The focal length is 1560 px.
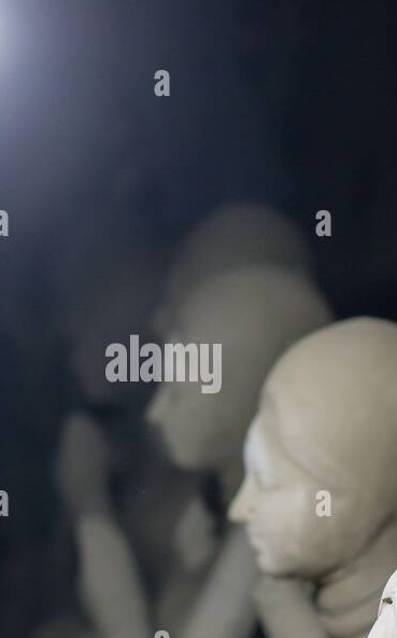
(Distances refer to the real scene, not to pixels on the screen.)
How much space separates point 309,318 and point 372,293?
0.37 feet

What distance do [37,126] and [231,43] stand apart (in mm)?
346

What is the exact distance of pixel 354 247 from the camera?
100.0 inches

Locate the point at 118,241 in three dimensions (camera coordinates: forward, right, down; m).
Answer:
(2.54, -0.13, -0.12)

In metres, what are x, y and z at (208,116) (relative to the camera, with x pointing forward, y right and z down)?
(2.57, 0.02, -0.33)

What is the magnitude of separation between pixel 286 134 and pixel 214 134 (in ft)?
0.38

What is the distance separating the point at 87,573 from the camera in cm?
250

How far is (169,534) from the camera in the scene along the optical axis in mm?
2499

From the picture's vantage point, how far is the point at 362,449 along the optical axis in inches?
94.9

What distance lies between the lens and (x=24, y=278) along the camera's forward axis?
2542mm

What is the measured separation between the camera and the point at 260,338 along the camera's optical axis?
250 cm

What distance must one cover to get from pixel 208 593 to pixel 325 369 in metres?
0.41

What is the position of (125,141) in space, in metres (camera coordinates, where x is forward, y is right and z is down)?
(2.57, -0.12, -0.29)

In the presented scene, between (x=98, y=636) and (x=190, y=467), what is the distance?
0.31m

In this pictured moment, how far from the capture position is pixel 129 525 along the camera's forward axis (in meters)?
2.50

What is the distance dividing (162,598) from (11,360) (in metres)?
0.46

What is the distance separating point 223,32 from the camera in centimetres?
259

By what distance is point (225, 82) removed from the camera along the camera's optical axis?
2.58 m
